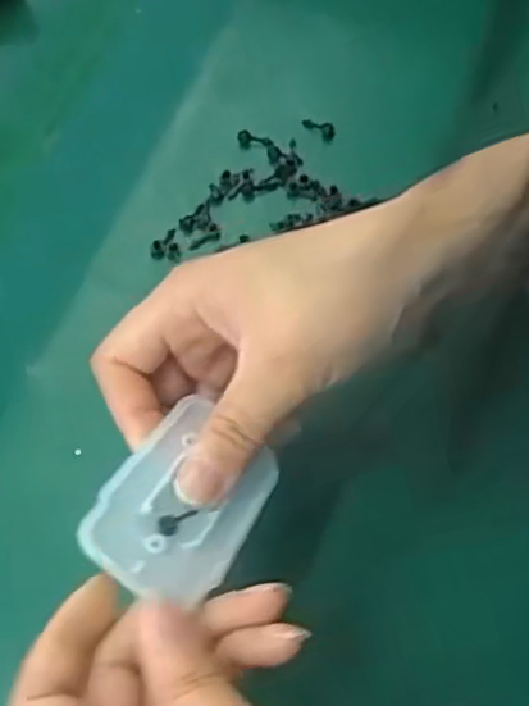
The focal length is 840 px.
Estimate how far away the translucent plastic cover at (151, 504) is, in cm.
26.8
